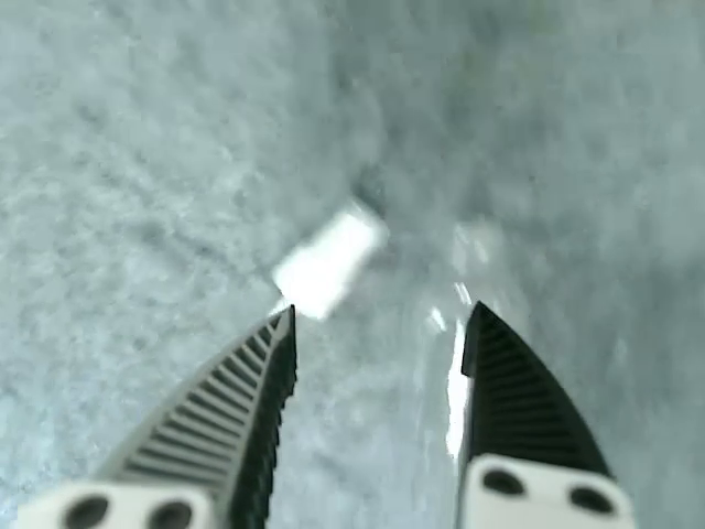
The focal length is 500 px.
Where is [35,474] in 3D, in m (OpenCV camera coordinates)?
(-0.146, 0.095, 0.230)

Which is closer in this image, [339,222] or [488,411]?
[488,411]

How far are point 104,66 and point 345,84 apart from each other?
0.086 m

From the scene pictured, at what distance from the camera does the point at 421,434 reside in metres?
0.206

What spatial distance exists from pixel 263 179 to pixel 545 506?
14.3cm

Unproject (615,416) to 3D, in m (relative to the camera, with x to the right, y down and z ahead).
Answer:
(0.104, 0.058, 0.197)

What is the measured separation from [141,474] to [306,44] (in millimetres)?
141

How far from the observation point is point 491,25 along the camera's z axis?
16.3cm

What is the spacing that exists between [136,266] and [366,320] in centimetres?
9.3

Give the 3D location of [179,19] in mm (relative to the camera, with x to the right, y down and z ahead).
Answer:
(-58, -85, 170)

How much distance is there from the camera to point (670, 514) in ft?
0.684

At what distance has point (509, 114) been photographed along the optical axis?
16.9 cm

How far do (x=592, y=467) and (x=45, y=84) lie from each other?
0.204 m

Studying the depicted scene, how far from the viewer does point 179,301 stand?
19.8 centimetres

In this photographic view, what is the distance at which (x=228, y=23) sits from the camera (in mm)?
169

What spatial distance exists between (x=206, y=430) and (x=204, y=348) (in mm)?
118

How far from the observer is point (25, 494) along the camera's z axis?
0.767 ft

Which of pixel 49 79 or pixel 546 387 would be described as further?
pixel 49 79

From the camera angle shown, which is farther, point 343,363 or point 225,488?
point 343,363

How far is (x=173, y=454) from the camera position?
84 mm

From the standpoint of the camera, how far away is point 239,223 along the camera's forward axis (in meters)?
0.187
